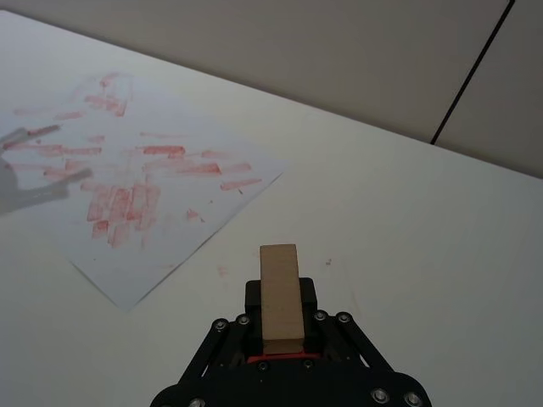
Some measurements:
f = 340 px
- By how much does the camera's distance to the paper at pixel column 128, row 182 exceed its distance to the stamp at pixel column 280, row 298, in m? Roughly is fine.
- ~0.18 m
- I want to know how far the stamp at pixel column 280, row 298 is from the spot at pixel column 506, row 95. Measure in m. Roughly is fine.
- ~0.35 m
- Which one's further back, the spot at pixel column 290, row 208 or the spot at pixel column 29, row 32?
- the spot at pixel column 29, row 32
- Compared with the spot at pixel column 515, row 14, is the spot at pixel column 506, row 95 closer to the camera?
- no
